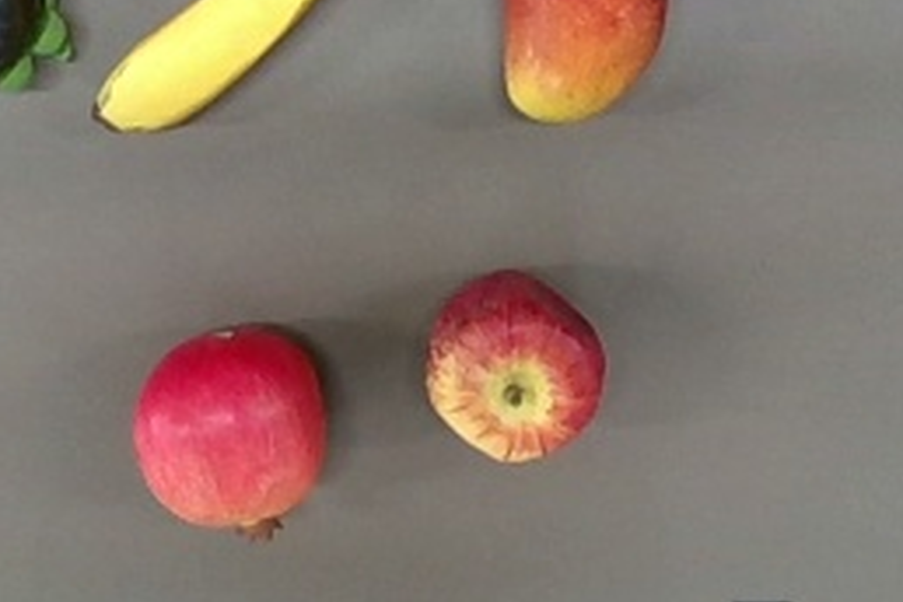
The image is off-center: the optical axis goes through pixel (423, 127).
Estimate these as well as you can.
What is the camera-relative position of the banana, in cm, with the axes x right, y down, z forward?
Answer:
(-7.3, -3.8, 51.3)
Along the camera axes (x right, y down, z forward), how far is the apple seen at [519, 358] from the camera in each direction? Give signed values in cm.
Answer:
(3.6, 8.8, 51.4)
